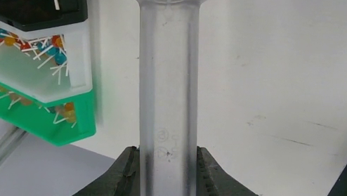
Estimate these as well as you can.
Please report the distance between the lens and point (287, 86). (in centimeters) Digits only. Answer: 33
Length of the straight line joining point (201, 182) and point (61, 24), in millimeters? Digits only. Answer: 289
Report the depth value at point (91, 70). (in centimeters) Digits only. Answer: 41
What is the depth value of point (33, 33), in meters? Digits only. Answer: 0.32
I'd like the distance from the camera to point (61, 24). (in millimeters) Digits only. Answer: 334
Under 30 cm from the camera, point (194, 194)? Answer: yes
